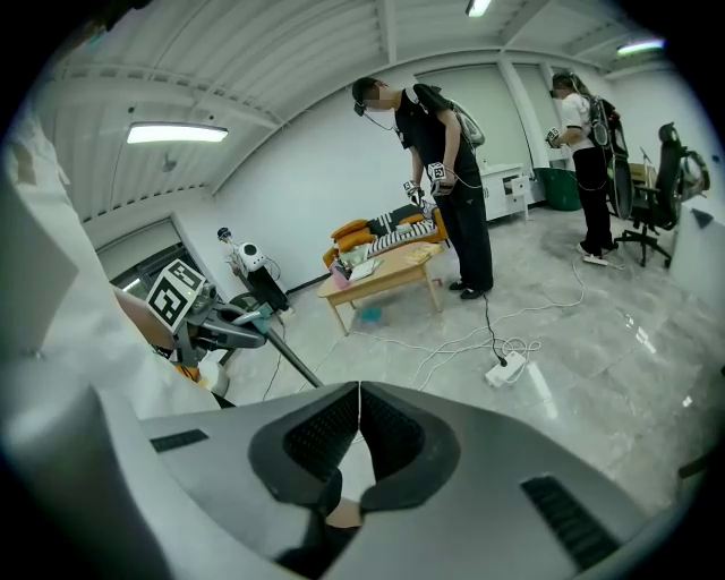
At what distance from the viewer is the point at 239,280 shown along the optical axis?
2795 mm

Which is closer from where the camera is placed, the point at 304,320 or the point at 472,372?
the point at 472,372

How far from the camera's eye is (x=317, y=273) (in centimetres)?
323.0

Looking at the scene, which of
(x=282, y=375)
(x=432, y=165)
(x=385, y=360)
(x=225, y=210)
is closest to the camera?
(x=432, y=165)

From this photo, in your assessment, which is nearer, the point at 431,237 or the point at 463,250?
the point at 463,250

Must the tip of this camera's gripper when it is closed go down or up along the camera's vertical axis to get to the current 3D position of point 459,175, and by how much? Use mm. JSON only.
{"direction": "up", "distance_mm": 756}

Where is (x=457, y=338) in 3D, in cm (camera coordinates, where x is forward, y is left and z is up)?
(98.6, -59.7, -26.7)

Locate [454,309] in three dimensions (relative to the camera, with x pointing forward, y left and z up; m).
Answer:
(1.188, -0.690, -0.103)

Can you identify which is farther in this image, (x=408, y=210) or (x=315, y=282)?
(x=315, y=282)

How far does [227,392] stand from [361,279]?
2016mm

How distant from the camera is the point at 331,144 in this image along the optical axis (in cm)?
213.4

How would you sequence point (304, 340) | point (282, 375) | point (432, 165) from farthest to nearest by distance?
point (304, 340) > point (282, 375) > point (432, 165)

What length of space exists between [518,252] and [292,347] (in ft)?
8.349

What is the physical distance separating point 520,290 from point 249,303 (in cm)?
364.9

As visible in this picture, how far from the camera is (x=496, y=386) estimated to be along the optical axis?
2.055 feet

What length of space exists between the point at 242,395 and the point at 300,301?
171.1 centimetres

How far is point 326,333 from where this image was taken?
5.535 ft

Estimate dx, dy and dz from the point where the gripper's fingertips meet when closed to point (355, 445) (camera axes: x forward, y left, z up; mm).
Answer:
(620, 32, -731)

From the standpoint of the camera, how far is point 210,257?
2.371 m

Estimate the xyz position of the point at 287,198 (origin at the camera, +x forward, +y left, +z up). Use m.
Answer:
(2.600, 1.311, 1.692)

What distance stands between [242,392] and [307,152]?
343.6 cm

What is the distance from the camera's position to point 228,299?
8.356 ft

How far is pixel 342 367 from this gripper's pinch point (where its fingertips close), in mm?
1219

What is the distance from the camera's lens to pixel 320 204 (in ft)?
8.573

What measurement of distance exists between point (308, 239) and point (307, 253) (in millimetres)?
259

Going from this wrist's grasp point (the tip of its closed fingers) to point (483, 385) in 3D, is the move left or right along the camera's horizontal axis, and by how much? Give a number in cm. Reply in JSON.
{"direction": "right", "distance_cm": 60.0}

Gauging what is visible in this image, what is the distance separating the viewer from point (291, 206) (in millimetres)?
2661
